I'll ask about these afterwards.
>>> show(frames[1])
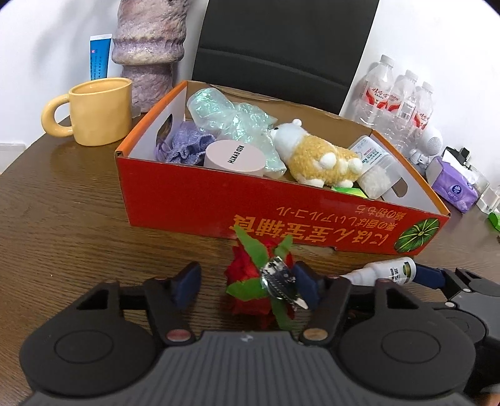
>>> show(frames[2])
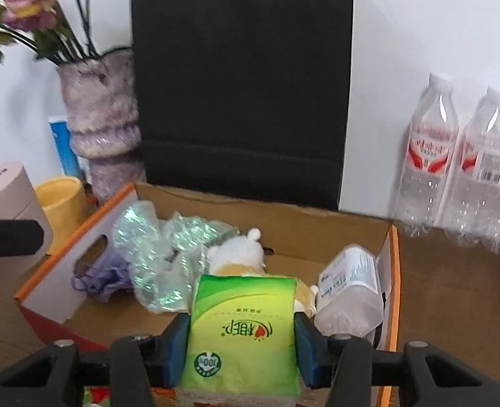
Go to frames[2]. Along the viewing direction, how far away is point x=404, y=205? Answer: 0.448 m
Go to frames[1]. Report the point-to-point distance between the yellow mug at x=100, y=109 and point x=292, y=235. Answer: 0.269 m
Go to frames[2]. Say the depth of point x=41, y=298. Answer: 0.301 m
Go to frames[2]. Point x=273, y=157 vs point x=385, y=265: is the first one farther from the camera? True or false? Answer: true
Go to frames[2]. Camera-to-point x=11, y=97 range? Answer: 0.649 m
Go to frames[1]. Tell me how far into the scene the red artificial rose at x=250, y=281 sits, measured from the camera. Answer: 0.128 m
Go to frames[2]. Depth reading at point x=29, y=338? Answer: 0.314 m
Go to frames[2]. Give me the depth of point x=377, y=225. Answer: 0.369 m
